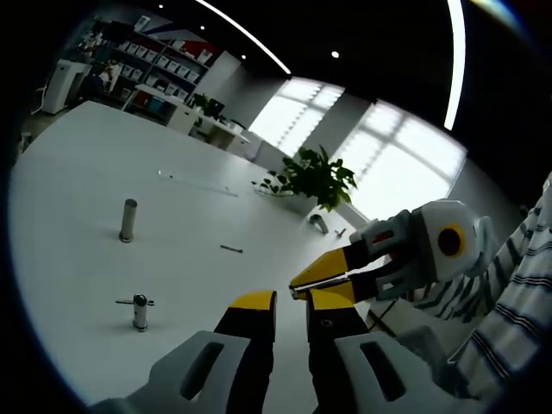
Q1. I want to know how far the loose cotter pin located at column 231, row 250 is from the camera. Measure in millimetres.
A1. 359mm, roughly.

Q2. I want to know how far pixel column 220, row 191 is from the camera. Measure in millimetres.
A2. 564mm, roughly.

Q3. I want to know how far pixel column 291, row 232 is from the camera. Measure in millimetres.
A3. 657mm, roughly.

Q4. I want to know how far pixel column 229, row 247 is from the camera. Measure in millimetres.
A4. 359mm, roughly.

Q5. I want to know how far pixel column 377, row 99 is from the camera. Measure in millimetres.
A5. 2419mm, roughly.

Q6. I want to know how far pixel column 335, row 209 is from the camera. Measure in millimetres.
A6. 2594mm, roughly.

